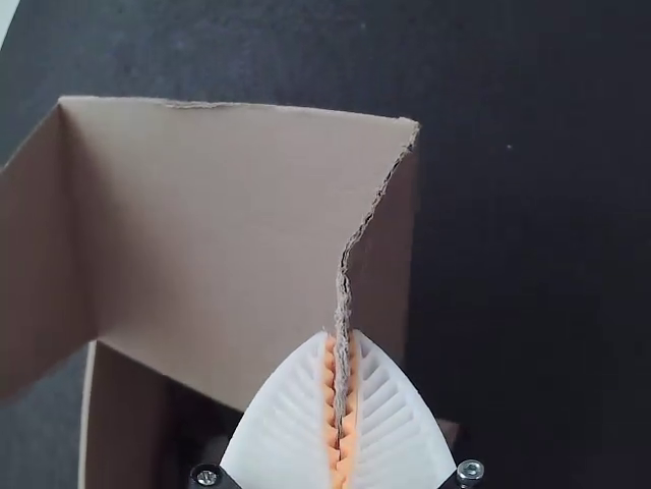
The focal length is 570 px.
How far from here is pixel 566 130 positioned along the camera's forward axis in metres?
0.270

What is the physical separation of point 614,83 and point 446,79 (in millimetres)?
101

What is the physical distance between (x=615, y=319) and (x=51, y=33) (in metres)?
0.565

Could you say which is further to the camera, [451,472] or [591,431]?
[591,431]

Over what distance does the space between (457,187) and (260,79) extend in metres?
0.151

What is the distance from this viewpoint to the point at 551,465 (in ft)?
0.827

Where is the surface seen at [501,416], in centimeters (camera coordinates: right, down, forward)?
(8.7, 8.2, 26.7)

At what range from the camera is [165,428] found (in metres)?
0.326

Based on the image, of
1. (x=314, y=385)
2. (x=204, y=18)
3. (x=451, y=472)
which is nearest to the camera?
(x=451, y=472)

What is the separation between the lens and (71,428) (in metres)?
0.392

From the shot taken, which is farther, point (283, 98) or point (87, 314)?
point (283, 98)

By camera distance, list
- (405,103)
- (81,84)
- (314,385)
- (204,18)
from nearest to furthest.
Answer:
1. (314,385)
2. (405,103)
3. (204,18)
4. (81,84)

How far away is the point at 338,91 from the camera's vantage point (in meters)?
0.327

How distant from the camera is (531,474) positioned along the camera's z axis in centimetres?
25.6

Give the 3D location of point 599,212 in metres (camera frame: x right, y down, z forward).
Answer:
(0.137, -0.023, 0.259)

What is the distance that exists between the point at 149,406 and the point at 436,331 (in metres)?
0.173

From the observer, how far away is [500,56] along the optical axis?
0.289 m

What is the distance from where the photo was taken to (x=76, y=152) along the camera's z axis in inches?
8.76

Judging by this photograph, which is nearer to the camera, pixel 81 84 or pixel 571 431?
pixel 571 431

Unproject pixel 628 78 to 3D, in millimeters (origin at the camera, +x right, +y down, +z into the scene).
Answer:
(165, -100, 257)

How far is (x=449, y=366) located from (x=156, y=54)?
316 millimetres

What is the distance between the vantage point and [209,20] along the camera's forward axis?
1.242 ft

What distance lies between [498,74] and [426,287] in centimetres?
12.7
